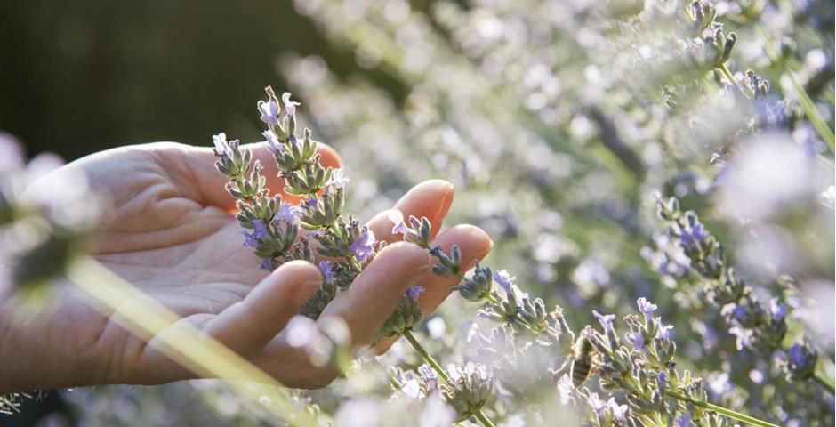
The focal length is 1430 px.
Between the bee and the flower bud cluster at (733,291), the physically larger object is the flower bud cluster.
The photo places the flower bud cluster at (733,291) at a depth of 16.9 in.
